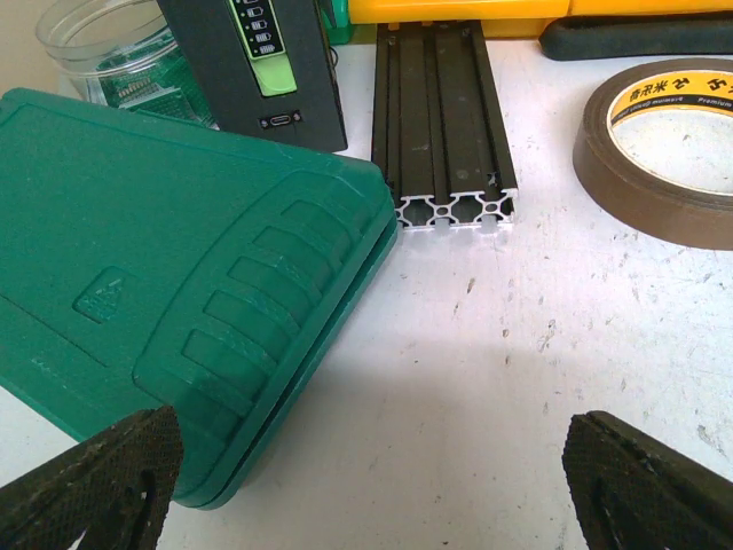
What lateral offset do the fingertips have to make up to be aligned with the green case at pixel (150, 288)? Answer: Left: 7.1 cm
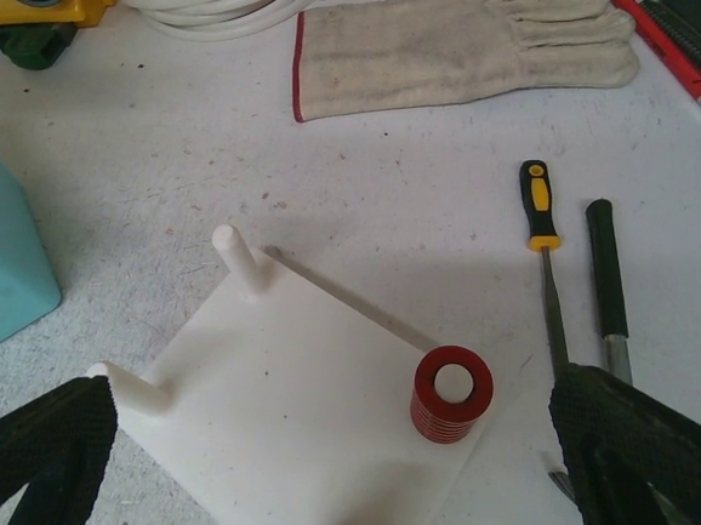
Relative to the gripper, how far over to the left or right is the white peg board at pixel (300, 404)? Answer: Left: 1.3 cm
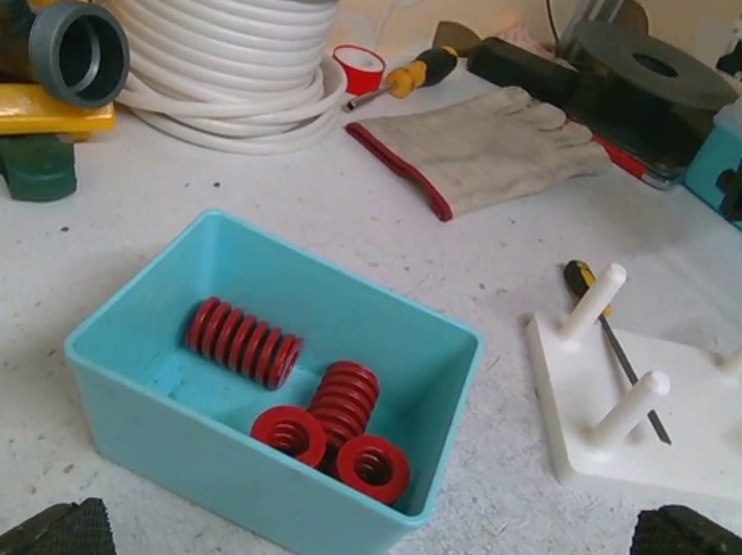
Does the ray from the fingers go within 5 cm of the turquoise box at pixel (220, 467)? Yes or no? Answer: No
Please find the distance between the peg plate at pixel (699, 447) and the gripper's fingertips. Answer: 33.2 cm
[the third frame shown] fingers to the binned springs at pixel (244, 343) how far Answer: 21.7 cm
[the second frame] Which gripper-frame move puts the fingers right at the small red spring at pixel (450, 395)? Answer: Right: 4.9 cm, down: 6.5 cm and forward: 6.3 cm
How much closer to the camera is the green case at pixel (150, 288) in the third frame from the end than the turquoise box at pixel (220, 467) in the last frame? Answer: 9.4 cm
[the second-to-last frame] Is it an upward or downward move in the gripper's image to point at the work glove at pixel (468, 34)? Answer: Up
